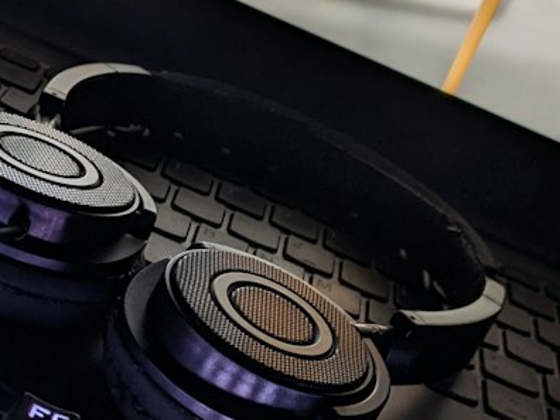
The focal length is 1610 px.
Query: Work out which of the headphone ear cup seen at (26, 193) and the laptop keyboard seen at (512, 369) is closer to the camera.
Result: The headphone ear cup, I think.
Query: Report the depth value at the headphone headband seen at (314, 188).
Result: 47.3 cm from the camera.
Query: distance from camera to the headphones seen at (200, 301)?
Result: Roughly 34.1 cm from the viewpoint.
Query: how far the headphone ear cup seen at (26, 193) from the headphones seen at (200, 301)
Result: Looks like 4.4 cm.
